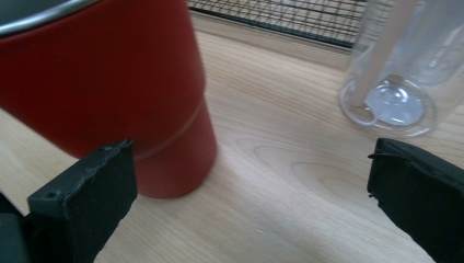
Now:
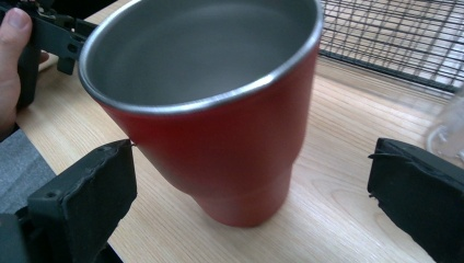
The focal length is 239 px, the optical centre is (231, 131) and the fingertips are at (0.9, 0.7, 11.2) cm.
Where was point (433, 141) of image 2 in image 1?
[346, 95]
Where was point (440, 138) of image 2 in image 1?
[351, 91]
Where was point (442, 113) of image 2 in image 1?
[349, 68]
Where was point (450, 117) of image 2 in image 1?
[357, 71]
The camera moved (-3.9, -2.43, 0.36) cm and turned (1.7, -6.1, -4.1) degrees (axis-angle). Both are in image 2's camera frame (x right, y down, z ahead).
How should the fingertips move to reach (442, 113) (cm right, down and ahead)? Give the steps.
In image 1: (349, 68)
Lens distortion: small
With the camera's turn undone = (349, 68) rotated by (-1.7, 6.1, 4.1) degrees = (386, 82)
Parallax in x = 386 - 442 = -56 px
Pixels from centre = 386 - 231 = 155 px
Depth = (focal length * move right - pixels from centre * move ahead) / parallax = (239 * (-3.9) - 155 * 0.36) / (-56) = (-932.1 - 55.8) / (-56) = -987.9 / (-56) = 17.6 cm
Right of the camera: about 15.7 cm
Down from the camera: about -1.3 cm
Offset = (right, down, depth) - fingertips = (15.7, -1.3, 17.6) - (0.9, 0.7, 11.2) = (14.8, -2.0, 6.4) cm
If I closed now, would that point be between the fingertips? no
